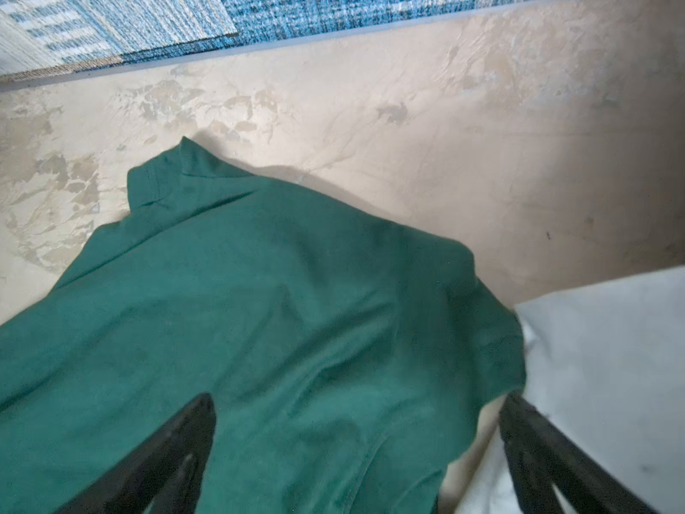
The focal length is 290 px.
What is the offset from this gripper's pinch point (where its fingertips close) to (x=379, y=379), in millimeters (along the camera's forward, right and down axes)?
(73, 18, 17)

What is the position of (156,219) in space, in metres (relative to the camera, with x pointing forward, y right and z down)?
(0.231, -0.142, -0.027)

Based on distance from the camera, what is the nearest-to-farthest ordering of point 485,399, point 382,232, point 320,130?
point 485,399
point 382,232
point 320,130

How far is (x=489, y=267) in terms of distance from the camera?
17.7cm

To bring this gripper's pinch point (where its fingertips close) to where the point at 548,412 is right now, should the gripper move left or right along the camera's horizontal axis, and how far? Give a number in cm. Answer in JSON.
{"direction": "right", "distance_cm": 8.5}

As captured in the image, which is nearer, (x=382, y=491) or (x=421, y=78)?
(x=382, y=491)

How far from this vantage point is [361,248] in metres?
0.190

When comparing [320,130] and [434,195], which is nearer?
[434,195]

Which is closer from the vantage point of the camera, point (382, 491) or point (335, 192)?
point (382, 491)

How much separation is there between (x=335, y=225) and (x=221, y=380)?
0.123 metres

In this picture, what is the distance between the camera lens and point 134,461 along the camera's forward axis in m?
0.071

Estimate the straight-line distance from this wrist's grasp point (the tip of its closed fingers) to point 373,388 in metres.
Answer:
0.078

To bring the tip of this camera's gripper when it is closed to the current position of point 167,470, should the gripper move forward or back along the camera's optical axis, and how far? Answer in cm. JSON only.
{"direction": "back", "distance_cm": 1.9}

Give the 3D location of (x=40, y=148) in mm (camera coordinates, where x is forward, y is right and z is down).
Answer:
(288, -284, -96)

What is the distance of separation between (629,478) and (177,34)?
15.98 inches

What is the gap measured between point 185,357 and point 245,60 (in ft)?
0.747

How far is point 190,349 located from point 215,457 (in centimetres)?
6.7

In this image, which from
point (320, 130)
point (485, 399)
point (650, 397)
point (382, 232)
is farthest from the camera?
point (320, 130)

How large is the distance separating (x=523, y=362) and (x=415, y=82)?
18.9 centimetres

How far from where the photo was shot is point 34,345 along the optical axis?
22.9 cm

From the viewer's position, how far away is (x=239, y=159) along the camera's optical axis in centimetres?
23.4

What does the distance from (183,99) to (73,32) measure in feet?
0.437

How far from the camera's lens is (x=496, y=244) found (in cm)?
17.8

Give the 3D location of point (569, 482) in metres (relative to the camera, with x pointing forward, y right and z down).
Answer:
(0.064, 0.053, 0.048)

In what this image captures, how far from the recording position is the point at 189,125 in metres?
0.252

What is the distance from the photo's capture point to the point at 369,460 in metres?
0.167

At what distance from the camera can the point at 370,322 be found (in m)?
0.178
